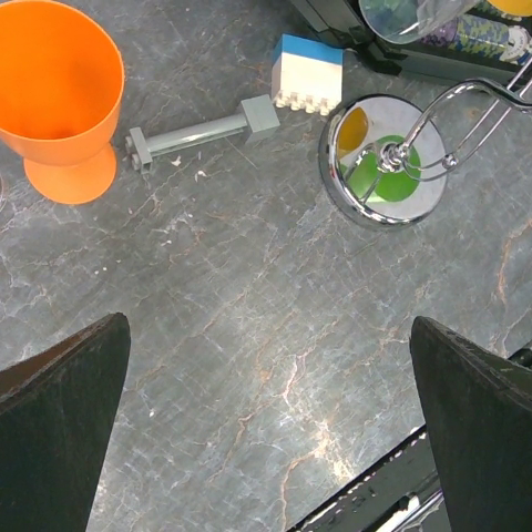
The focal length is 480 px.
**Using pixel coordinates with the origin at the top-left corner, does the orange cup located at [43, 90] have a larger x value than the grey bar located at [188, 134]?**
no

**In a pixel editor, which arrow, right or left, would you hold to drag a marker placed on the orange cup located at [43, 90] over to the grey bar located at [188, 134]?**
right

